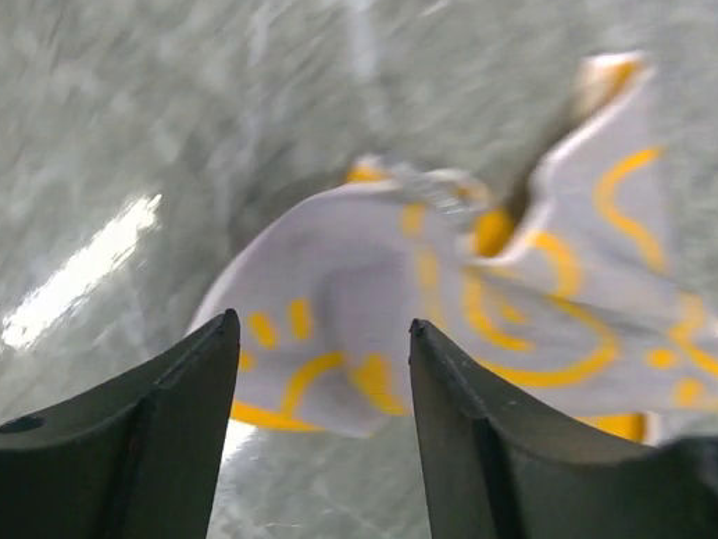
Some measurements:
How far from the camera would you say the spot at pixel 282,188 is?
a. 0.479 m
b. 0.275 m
b
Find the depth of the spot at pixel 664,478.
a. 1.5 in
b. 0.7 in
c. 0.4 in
a
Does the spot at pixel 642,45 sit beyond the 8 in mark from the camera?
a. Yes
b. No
a
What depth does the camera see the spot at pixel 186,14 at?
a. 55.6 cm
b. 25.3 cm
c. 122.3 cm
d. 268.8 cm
b
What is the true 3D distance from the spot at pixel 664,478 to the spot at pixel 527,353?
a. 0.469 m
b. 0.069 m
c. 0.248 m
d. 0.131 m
c
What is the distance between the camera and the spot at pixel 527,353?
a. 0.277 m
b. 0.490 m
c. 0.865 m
a
